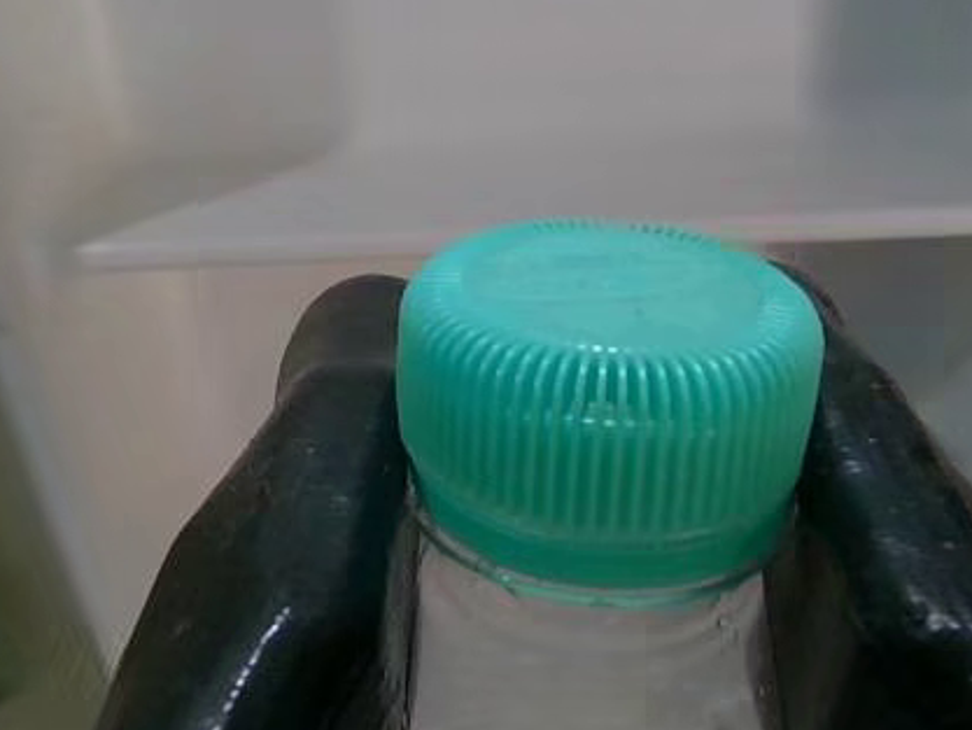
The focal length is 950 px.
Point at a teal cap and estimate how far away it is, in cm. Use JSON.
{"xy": [604, 392], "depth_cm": 5.8}
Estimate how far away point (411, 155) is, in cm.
31.4
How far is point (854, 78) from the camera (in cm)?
30.4
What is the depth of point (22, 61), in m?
0.279
